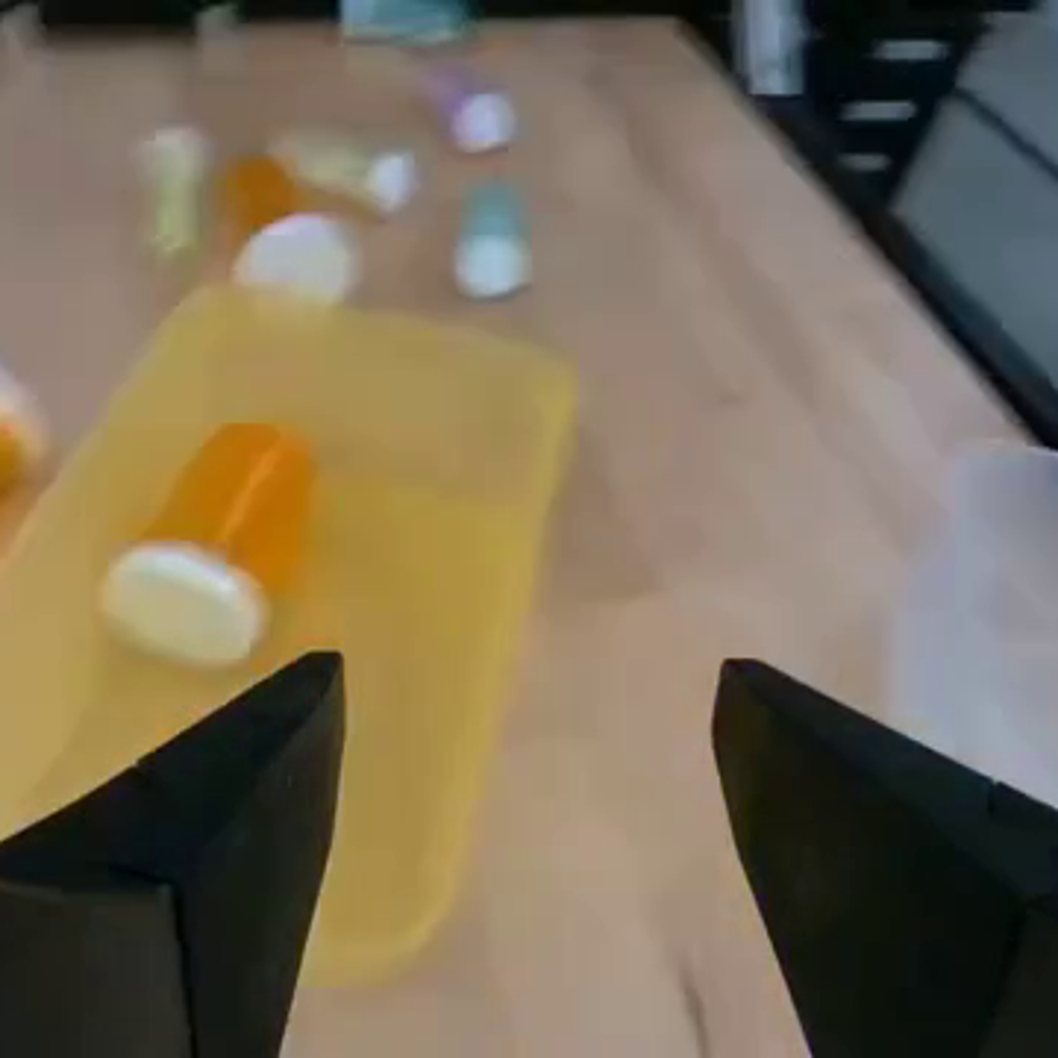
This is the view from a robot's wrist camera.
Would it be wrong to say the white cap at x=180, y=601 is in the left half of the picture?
no
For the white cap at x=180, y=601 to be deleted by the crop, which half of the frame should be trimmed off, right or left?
left
